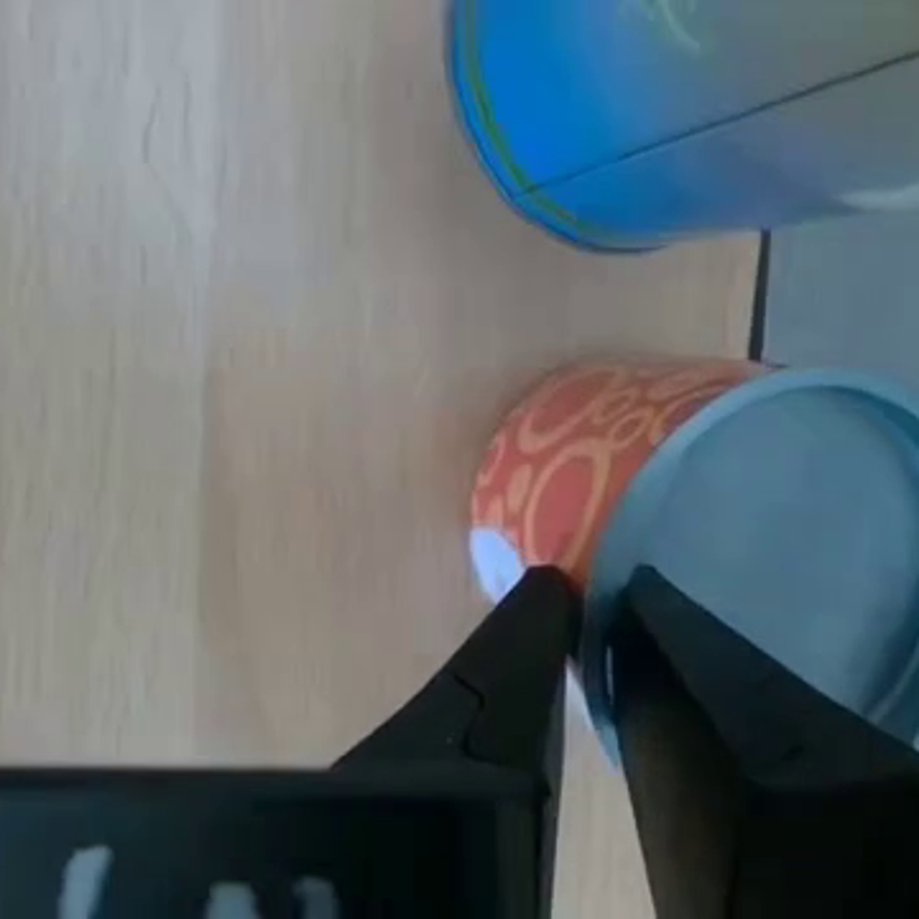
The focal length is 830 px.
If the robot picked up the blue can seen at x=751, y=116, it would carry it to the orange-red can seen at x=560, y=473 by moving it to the left in the frame.
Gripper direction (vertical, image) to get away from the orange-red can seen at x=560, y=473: down.
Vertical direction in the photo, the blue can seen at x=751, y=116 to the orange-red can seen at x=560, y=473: down.
